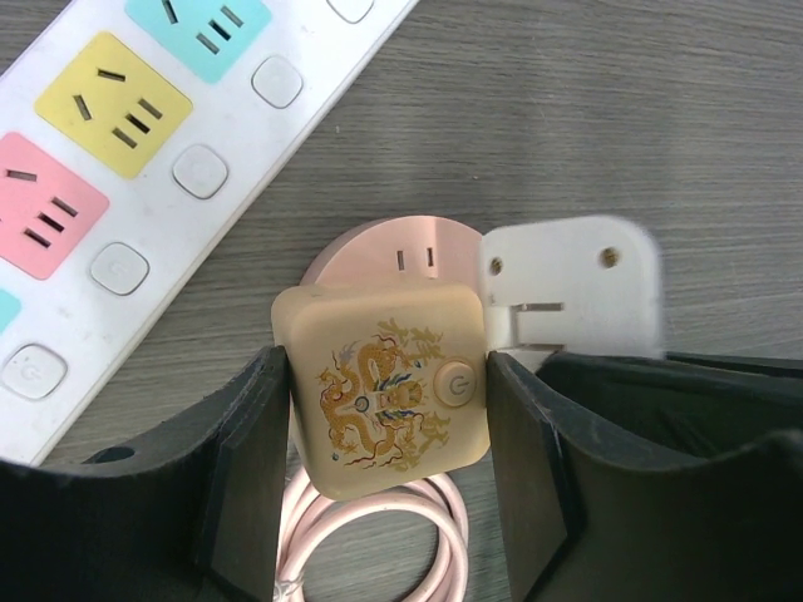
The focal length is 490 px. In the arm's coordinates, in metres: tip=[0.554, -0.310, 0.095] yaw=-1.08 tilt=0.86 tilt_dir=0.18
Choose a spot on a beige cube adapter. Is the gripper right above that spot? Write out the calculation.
Beige cube adapter: at (385, 354)
Where the gripper would land: (391, 364)
Offset right in the image: about -0.007 m
Offset up in the image: about 0.006 m
Image right, in the arm's axes = (cos(yaw), sin(yaw)) = (cos(-1.08), sin(-1.08)) = (0.471, -0.882)
Image up, in the arm's axes = (-sin(yaw), cos(yaw)) = (0.882, 0.471)
Move = offset right * image right + offset up * image up = -0.007 * (0.471, -0.882) + 0.006 * (0.882, 0.471) = (0.002, 0.009) m
New position = tip + move = (0.554, -0.310) + (0.002, 0.009) = (0.556, -0.301) m
Distance to move = sqrt(0.002^2 + 0.009^2) = 0.009 m
Lined up (within 0.02 m)? 0.009 < 0.02, so yes
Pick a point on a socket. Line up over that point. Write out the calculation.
Socket: at (109, 103)
Where the gripper would land: (391, 364)
Offset right in the image: about -0.080 m
Offset up in the image: about 0.081 m
Image right, in the arm's axes = (cos(yaw), sin(yaw)) = (cos(-1.08), sin(-1.08)) = (0.471, -0.882)
Image up, in the arm's axes = (-sin(yaw), cos(yaw)) = (0.882, 0.471)
Move = offset right * image right + offset up * image up = -0.080 * (0.471, -0.882) + 0.081 * (0.882, 0.471) = (0.034, 0.109) m
New position = tip + move = (0.554, -0.310) + (0.034, 0.109) = (0.588, -0.201) m
Distance to move = sqrt(0.034^2 + 0.109^2) = 0.114 m
Already lined up (within 0.02 m)? 0.114 >= 0.02, so no
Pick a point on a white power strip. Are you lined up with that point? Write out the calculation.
White power strip: at (152, 116)
Where the gripper would land: (391, 364)
Offset right in the image: about -0.068 m
Offset up in the image: about 0.078 m
Image right, in the arm's axes = (cos(yaw), sin(yaw)) = (cos(-1.08), sin(-1.08)) = (0.471, -0.882)
Image up, in the arm's axes = (-sin(yaw), cos(yaw)) = (0.882, 0.471)
Move = offset right * image right + offset up * image up = -0.068 * (0.471, -0.882) + 0.078 * (0.882, 0.471) = (0.037, 0.097) m
New position = tip + move = (0.554, -0.310) + (0.037, 0.097) = (0.591, -0.213) m
Distance to move = sqrt(0.037^2 + 0.097^2) = 0.104 m
Lined up (within 0.02 m)? 0.104 >= 0.02, so no
